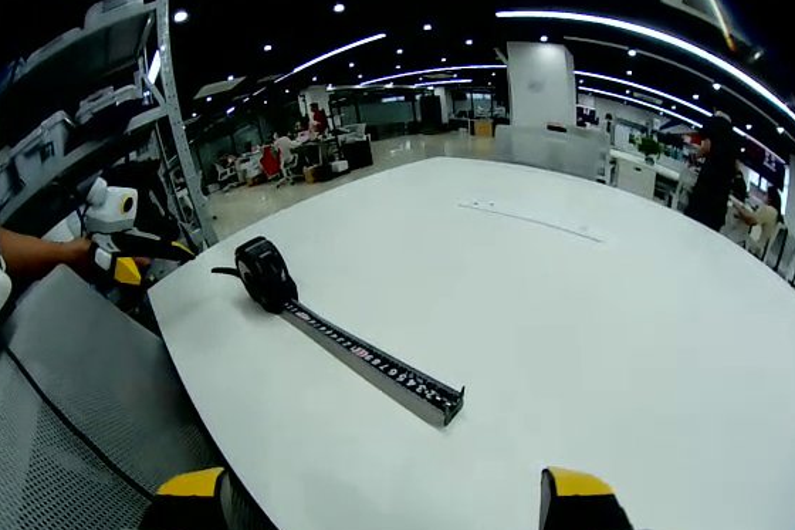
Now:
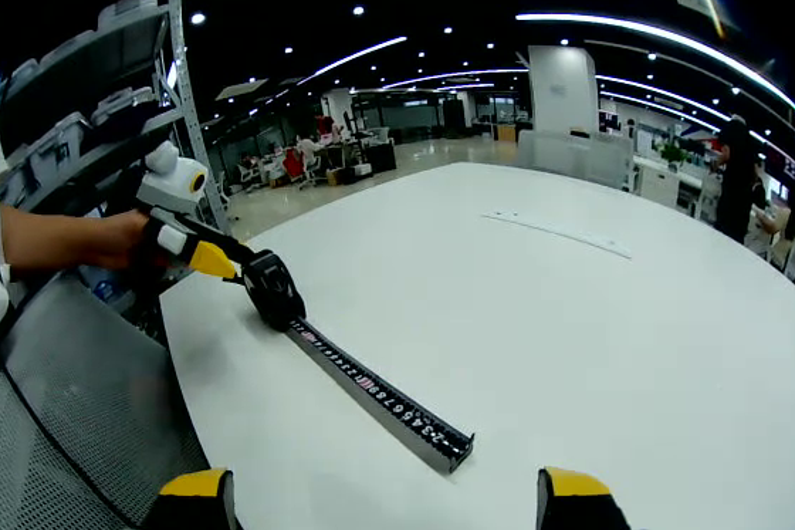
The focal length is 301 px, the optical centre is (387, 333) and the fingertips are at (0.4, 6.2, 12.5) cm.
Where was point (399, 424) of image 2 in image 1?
[395, 384]
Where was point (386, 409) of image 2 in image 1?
[382, 373]
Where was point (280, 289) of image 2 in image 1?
[275, 272]
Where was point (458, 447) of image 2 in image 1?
[450, 401]
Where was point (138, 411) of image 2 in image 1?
[139, 392]
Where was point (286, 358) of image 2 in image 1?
[281, 338]
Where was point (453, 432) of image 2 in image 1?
[445, 388]
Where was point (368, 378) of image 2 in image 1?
[362, 348]
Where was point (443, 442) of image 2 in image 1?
[436, 398]
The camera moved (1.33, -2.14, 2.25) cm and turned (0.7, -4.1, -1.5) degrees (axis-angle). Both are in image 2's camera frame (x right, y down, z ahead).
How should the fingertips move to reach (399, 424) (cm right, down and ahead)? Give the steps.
In image 1: (395, 384)
Lens distortion: small
With the camera's turn undone = (395, 384) rotated by (-0.7, 4.1, 1.5) degrees = (415, 388)
Shift in y = 388 - 424 = -36 px
Pixels from centre = 388 - 333 = 55 px
Depth = (focal length × move down - pixels from centre × move ahead) / shift = (301 × (-2.14) - 55 × 2.25) / (-36) = (-644.14 - 123.75) / (-36) = -767.89 / (-36) = 21.3 cm
Right of the camera ≈ 0.9 cm
Down from the camera ≈ 6.7 cm
From the fingertips = (right, down, depth) - fingertips = (0.9, 6.7, 21.3) - (0.4, 6.2, 12.5) = (0.5, 0.5, 8.8) cm
Between the fingers? no
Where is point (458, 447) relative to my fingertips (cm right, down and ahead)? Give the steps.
In image 1: (450, 401)
Lens distortion: too large to triangulate
Depth by eye ≈ 18.5 cm
Right of the camera ≈ 4.7 cm
Down from the camera ≈ 7.6 cm
From the fingertips = (right, down, depth) - fingertips = (4.7, 7.6, 18.5) - (0.4, 6.2, 12.5) = (4.3, 1.4, 6.0) cm
Between the fingers? no
